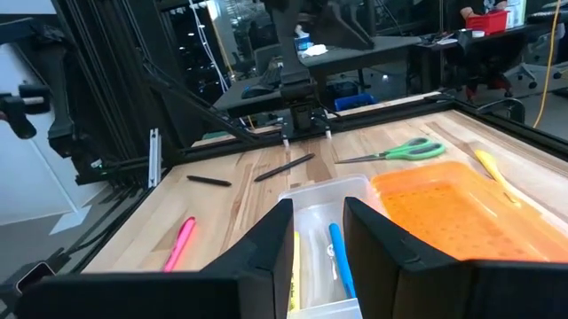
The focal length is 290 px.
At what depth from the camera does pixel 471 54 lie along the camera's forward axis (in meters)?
2.370

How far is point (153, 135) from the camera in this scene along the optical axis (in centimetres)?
71.5

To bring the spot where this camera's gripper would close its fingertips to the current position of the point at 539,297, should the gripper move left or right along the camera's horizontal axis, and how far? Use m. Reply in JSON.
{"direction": "right", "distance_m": 0.020}

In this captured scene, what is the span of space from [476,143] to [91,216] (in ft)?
9.883

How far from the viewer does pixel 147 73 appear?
66.4cm

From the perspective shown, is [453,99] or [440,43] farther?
[440,43]

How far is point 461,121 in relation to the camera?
0.619 m

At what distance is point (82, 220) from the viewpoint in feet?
8.370

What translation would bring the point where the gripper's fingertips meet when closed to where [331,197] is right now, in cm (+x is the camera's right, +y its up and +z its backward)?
(5.1, -3.9, -32.2)

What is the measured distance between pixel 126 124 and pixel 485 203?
2.989 metres

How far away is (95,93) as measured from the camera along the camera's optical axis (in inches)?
99.72

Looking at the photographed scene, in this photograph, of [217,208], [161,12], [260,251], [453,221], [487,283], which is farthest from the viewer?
[161,12]

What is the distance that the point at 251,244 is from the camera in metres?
0.068

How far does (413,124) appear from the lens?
0.666m

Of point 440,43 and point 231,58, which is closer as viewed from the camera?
point 440,43

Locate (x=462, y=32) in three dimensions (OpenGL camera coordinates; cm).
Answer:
(127.3, 93.6, -209.4)

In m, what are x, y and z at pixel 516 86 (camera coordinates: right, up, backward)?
(2.288, 0.737, -2.872)

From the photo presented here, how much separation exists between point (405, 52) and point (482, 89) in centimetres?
254.5

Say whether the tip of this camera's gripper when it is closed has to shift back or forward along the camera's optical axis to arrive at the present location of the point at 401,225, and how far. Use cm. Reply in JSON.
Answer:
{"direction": "forward", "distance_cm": 25.0}

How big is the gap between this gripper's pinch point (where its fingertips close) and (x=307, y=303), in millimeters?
221

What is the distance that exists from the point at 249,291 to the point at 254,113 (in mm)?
1051

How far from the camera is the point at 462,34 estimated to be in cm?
207.7

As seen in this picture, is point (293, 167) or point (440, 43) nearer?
point (293, 167)

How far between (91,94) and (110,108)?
0.606 feet

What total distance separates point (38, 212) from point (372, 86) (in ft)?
12.107

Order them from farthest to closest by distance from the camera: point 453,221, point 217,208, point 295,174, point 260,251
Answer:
point 295,174, point 217,208, point 453,221, point 260,251

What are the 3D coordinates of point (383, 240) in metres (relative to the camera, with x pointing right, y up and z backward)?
(0.023, -0.020, -0.069)
